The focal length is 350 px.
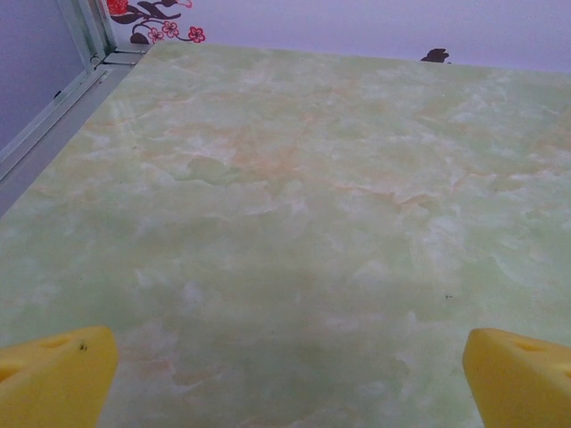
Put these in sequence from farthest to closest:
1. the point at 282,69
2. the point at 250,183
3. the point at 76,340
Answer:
the point at 282,69
the point at 250,183
the point at 76,340

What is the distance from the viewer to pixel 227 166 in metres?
0.255

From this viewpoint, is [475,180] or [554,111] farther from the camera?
[554,111]

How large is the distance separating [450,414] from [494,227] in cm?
12.4

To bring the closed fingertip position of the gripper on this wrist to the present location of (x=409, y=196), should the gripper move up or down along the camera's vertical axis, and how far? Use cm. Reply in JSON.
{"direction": "up", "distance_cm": 4.2}

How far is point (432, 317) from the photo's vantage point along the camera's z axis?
18.1cm

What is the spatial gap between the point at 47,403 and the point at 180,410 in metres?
0.091

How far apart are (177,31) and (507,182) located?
1.267 ft

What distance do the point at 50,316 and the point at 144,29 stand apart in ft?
1.213

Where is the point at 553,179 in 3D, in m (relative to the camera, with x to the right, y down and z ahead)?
(0.199, -0.025, 0.257)

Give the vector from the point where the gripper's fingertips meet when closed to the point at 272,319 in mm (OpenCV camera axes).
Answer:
(-8, 24, 82)

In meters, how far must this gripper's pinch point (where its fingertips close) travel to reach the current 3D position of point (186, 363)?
0.090

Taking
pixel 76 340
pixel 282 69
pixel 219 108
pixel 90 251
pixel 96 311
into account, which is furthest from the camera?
pixel 282 69

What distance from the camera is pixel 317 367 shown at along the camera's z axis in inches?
6.38

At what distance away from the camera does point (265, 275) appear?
0.194 m

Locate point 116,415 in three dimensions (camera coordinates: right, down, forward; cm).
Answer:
(-7.1, 8.5, 14.6)

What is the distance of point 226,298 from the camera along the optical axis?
18.4 cm

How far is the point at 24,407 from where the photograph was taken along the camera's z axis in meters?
0.064

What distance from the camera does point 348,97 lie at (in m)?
0.327

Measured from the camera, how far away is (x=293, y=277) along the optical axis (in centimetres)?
19.4

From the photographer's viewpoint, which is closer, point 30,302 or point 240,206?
point 30,302

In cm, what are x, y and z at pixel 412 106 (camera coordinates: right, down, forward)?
(11.6, -9.8, 31.9)

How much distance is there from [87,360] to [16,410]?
2.0 cm

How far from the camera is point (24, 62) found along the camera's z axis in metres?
0.333

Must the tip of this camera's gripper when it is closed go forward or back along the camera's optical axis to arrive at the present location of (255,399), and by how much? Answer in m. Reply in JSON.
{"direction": "forward", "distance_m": 0.057}
